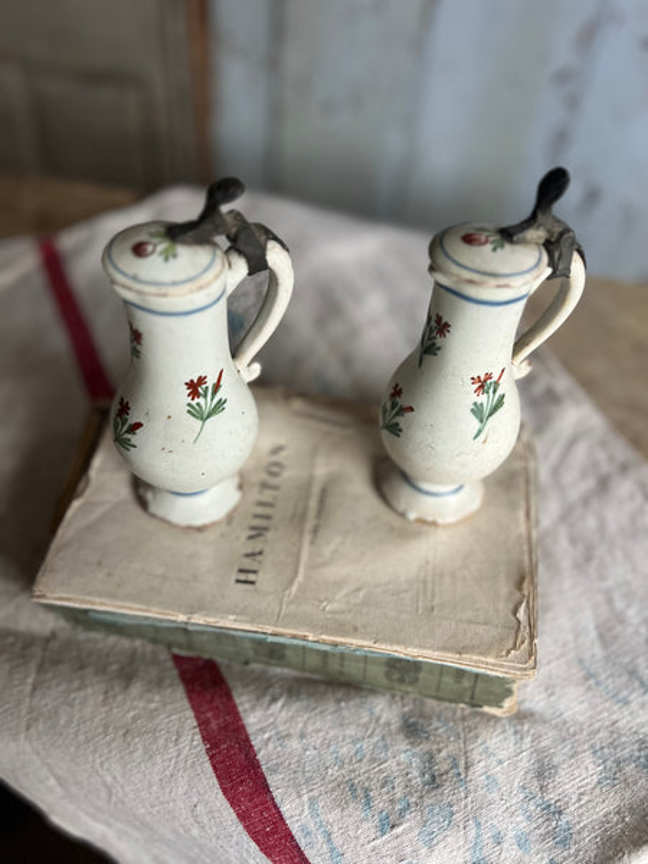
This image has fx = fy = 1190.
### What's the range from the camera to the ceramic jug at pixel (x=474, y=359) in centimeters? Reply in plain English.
About 43.3 centimetres.

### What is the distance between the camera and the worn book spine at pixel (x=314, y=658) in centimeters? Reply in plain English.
It's roughly 48.2 centimetres from the lens.

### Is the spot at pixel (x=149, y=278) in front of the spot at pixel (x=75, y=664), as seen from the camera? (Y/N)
Y

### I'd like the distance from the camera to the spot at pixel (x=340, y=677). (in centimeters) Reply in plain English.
Around 49.1 centimetres.

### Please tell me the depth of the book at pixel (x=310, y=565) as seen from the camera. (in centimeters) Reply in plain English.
About 47.6 centimetres from the camera.

